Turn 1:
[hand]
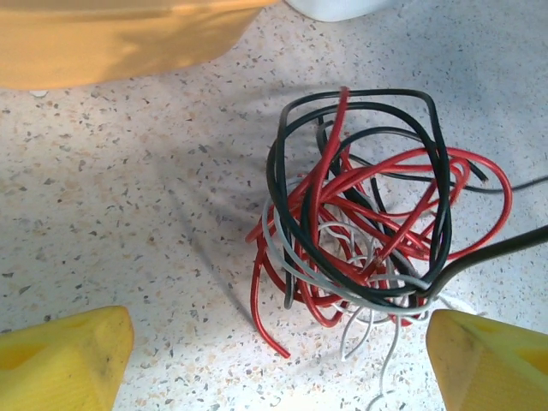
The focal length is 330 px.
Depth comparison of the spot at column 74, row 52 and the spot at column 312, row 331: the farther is the spot at column 312, row 331.
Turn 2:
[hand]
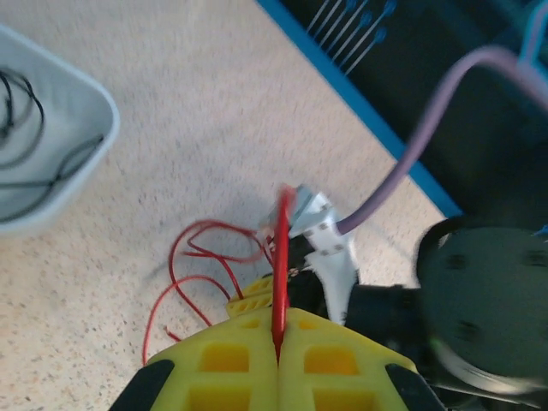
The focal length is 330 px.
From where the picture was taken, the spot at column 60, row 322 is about twenty-seven centimetres away.
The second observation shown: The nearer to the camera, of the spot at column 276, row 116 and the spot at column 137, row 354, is the spot at column 137, row 354.
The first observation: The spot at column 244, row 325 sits sixteen centimetres from the camera.
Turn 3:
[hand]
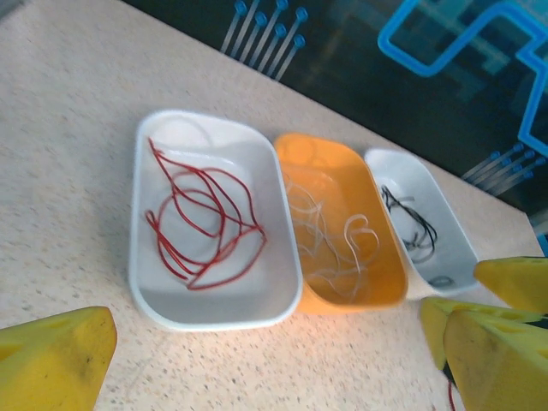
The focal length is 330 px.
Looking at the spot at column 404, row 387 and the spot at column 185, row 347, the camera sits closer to the spot at column 185, row 347.
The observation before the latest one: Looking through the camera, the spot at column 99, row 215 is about thirty-two centimetres away.
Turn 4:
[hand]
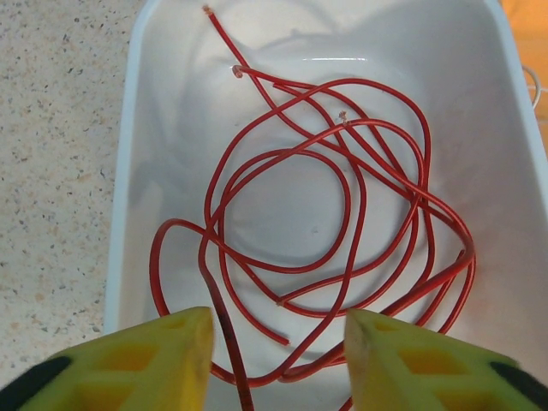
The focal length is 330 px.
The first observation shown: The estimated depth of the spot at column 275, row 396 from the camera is sixteen centimetres.
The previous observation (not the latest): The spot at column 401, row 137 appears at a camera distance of seventy-one centimetres.
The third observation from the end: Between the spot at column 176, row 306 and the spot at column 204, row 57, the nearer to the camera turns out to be the spot at column 176, row 306.
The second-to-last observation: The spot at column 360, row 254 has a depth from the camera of forty-eight centimetres.
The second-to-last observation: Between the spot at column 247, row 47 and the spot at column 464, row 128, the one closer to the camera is the spot at column 247, row 47.
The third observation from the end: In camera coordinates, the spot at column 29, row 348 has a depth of twenty-five centimetres.
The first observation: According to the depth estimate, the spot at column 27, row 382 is six centimetres from the camera.
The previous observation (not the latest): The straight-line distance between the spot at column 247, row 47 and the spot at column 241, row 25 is four centimetres.
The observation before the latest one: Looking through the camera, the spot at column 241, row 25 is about fifty-six centimetres away.
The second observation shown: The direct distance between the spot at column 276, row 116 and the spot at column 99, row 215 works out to twenty-eight centimetres.
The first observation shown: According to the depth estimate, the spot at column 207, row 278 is fifteen centimetres from the camera.
